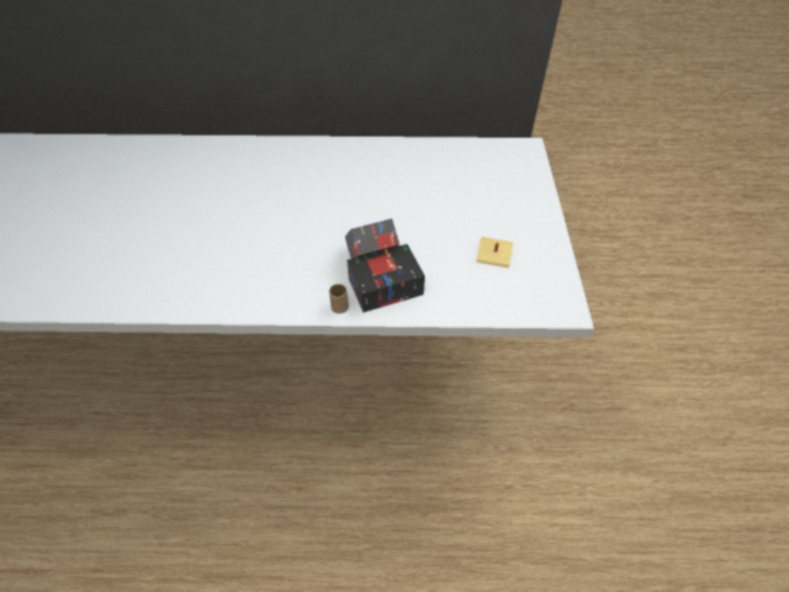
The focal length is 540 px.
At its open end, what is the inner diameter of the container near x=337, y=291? 29 mm
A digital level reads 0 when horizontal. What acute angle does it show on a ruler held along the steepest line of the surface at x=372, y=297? 89 degrees
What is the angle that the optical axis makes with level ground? 51 degrees
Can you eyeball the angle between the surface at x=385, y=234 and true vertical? 52 degrees
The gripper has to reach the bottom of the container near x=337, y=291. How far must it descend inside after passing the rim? 41 mm
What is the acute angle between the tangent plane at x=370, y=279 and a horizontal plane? 0 degrees
